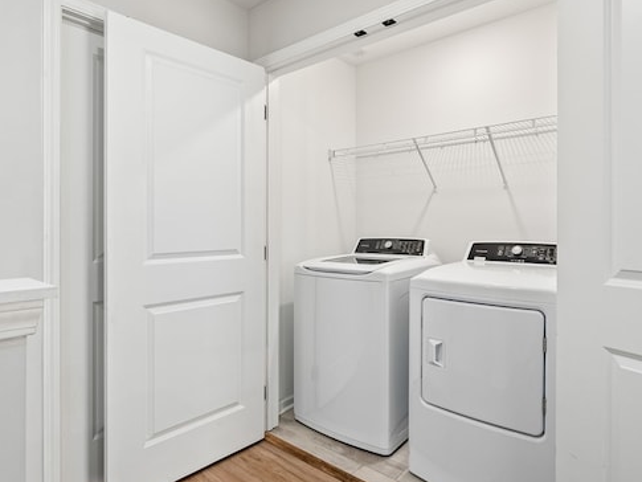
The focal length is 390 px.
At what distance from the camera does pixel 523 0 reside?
6.88 ft

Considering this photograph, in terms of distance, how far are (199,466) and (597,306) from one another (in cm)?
187

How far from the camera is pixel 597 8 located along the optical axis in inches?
36.0

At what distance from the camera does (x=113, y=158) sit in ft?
5.54

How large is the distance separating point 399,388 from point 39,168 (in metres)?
1.86

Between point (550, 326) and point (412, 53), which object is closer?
point (550, 326)

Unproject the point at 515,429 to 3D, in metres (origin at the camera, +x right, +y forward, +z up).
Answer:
(0.76, 1.51, -0.73)

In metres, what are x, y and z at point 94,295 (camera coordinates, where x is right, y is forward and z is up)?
(-0.97, 1.83, -0.23)

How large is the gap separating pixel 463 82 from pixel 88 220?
89.3 inches

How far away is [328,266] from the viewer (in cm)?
221

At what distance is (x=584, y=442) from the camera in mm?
990

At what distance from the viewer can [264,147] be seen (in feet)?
7.22

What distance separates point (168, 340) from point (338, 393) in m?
0.92

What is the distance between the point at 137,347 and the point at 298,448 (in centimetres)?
99

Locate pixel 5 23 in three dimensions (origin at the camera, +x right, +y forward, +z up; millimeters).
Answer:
(-1150, 1538, 805)

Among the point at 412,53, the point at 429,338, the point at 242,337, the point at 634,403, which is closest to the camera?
the point at 634,403

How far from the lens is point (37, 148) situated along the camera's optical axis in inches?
63.9

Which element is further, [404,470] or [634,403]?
[404,470]

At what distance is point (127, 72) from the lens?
171 cm

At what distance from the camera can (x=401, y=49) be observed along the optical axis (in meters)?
2.78

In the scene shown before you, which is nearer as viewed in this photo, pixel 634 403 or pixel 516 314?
pixel 634 403

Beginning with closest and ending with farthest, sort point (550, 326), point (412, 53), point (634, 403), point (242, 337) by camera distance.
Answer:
point (634, 403)
point (550, 326)
point (242, 337)
point (412, 53)

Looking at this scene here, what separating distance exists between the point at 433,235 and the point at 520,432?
4.63 ft
